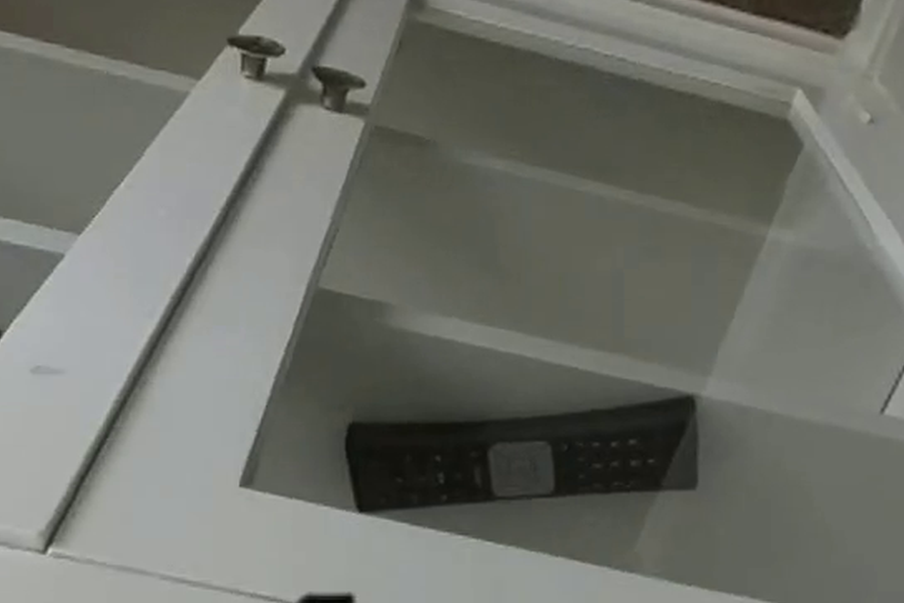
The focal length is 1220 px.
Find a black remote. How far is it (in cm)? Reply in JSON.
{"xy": [604, 449], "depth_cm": 56.8}
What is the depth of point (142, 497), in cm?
36.8
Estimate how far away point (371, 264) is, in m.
0.749
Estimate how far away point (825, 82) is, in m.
1.009
